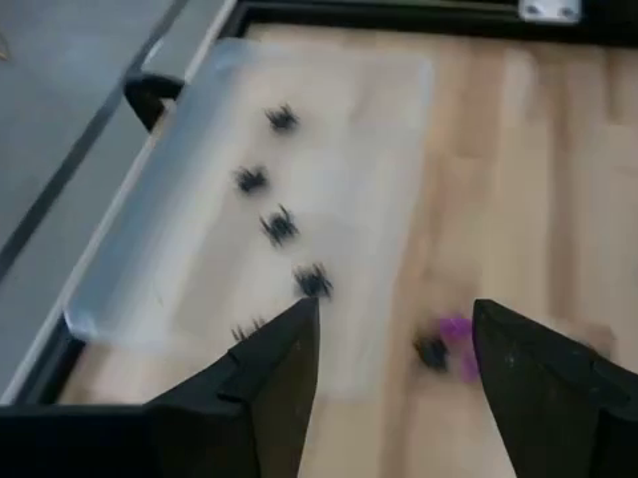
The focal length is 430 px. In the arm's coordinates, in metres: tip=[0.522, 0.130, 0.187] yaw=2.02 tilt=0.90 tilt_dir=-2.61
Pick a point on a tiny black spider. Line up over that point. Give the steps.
Tiny black spider: at (279, 230)
Spot straight below the gripper: (406, 427)
Error right in the image ≈ -0.090 m
Error up in the image ≈ 0.141 m
Image right, in the arm's axes = (cos(yaw), sin(yaw)) = (cos(2.02), sin(2.02)) = (-0.434, 0.901)
Image up, in the arm's axes = (-sin(yaw), cos(yaw)) = (-0.901, -0.434)
Move = error right · image right + error up · image up = -0.090 · (-0.434, 0.901) + 0.141 · (-0.901, -0.434) = (-0.088, -0.142) m
New position = tip + move = (0.522, 0.130) + (-0.088, -0.142) = (0.434, -0.012) m
Length of the move = √((-0.088)² + (-0.142)²) = 0.167 m
Lined up before moving (within 0.02 m)? 0.167 ≥ 0.02, so no
